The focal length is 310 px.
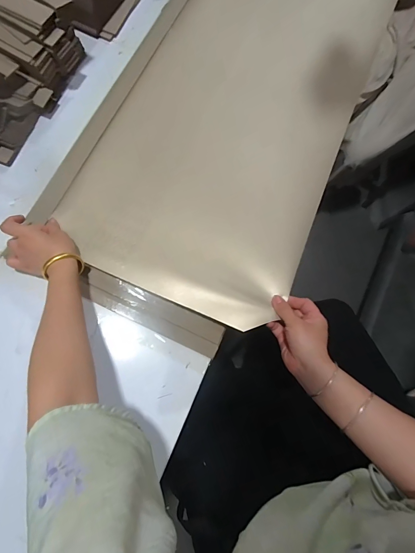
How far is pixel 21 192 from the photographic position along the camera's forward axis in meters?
0.513

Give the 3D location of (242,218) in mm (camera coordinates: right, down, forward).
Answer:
(55, -100, 548)

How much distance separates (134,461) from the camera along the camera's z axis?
0.271 m

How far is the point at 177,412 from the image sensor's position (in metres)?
0.470

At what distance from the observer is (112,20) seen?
627 millimetres

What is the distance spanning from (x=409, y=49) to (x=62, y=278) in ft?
3.347

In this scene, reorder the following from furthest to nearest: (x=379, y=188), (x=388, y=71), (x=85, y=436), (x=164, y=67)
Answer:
(x=379, y=188) > (x=388, y=71) > (x=164, y=67) > (x=85, y=436)

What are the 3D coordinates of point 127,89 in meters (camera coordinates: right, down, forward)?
(-0.161, -0.367, 0.590)

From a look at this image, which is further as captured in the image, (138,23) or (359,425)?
(138,23)

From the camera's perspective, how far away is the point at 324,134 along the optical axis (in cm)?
59.9

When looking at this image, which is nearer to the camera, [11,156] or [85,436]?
[85,436]

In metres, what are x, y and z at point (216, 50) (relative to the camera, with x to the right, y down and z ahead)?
(0.014, -0.472, 0.651)

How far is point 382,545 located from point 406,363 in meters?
1.236

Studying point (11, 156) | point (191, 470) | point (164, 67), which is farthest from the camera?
point (164, 67)

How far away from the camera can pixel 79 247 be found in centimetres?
48.6

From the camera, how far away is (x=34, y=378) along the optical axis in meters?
0.312

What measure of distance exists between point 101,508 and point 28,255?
0.359 m

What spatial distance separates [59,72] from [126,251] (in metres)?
0.367

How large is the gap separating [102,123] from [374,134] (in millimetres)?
741

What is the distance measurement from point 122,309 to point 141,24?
1.990 feet

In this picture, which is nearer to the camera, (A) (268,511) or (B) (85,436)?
(B) (85,436)

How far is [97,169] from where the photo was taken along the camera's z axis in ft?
1.753

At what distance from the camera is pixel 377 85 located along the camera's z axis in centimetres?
88.5
